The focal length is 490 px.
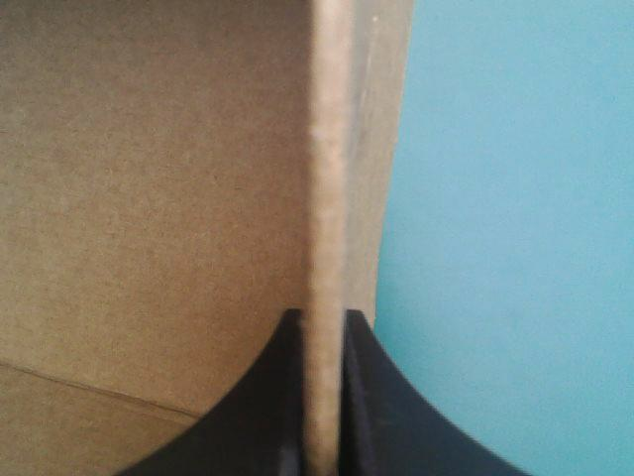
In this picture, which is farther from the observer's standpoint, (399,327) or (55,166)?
(399,327)

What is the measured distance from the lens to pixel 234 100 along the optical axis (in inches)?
6.37

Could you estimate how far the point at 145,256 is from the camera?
0.178 meters

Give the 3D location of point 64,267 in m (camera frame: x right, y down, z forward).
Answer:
(-0.093, 0.019, 0.182)

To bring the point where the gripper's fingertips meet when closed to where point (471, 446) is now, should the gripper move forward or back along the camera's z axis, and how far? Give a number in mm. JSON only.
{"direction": "back", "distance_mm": 56}

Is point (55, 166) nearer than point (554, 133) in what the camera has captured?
Yes

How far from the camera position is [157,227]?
0.175 metres

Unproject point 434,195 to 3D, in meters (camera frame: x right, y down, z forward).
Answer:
(0.088, -0.014, 0.364)

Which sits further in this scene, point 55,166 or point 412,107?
point 412,107

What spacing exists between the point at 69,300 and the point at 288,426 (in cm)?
14.4

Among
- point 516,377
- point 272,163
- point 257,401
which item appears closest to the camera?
point 257,401

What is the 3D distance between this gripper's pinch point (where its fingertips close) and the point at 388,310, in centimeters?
23.9

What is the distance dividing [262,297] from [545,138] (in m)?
0.276

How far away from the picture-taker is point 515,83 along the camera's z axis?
14.52 inches

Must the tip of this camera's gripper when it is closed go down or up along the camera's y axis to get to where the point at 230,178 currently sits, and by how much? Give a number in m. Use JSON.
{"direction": "up", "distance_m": 0.045}

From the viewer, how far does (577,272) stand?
344 millimetres

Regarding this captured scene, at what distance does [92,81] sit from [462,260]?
27.1cm

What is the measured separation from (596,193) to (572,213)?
0.022m

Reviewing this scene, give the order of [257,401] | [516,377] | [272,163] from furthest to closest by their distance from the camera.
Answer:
[516,377]
[272,163]
[257,401]

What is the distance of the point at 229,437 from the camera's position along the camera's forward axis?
68 millimetres

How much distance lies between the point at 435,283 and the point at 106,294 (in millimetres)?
237

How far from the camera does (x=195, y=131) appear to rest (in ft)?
0.543

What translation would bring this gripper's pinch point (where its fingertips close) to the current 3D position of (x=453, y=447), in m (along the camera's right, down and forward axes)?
(0.017, -0.001, -0.056)

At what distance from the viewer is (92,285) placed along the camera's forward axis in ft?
0.599

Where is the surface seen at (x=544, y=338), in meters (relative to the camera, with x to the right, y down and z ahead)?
(0.156, 0.085, 0.338)

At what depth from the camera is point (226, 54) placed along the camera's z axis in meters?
0.159

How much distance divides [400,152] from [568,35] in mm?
151
